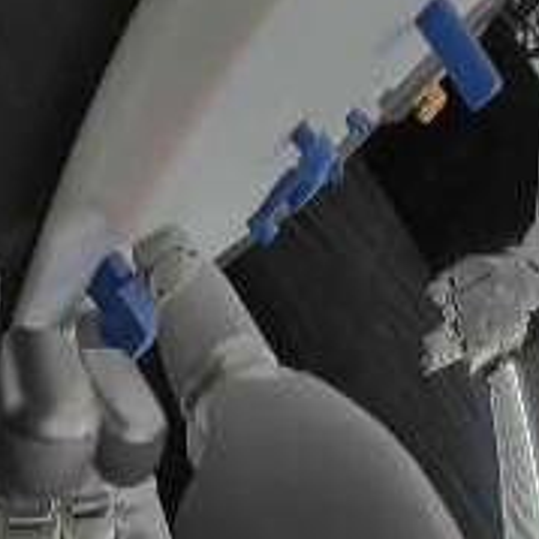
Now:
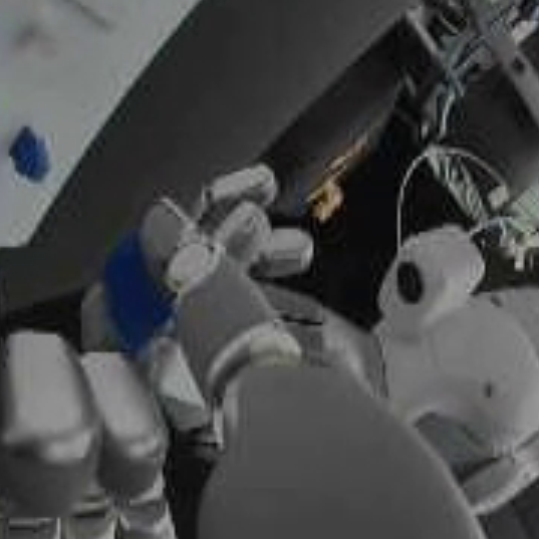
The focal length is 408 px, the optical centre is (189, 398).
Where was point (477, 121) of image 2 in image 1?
out of view
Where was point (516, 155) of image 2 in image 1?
out of view
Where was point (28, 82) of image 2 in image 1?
[340, 131]
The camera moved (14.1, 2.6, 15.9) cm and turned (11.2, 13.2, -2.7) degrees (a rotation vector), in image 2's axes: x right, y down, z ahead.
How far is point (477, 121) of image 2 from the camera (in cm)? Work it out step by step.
Same point in image 1: out of view, so can't triangulate
Depth ≈ 91.1 cm
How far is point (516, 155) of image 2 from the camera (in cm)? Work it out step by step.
Same point in image 1: out of view, so can't triangulate
Depth ≈ 87.8 cm
